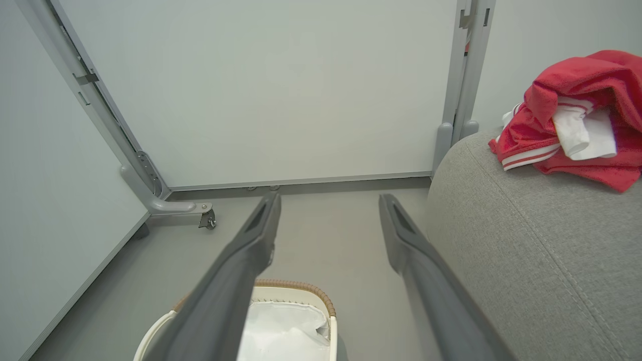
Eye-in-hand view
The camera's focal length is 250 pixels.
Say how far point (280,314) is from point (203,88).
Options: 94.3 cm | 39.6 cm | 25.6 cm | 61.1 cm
61.1 cm
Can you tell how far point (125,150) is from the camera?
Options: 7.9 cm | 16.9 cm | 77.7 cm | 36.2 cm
77.7 cm
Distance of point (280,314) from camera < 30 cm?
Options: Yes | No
No
